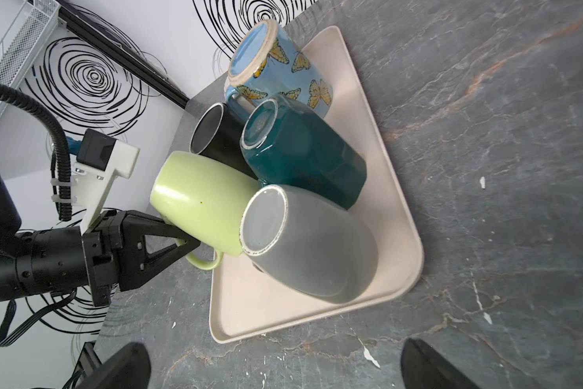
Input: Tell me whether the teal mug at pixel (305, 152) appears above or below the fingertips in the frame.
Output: above
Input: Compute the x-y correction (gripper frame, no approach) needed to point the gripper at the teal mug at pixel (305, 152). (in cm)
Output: 2.9 to the right, 2.4 up
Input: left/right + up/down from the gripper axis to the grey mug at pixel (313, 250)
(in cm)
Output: 3.0 to the right, 2.4 down
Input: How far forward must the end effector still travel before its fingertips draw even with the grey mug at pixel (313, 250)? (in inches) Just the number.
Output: 3.6
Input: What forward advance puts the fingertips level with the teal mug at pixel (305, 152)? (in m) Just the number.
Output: 0.152
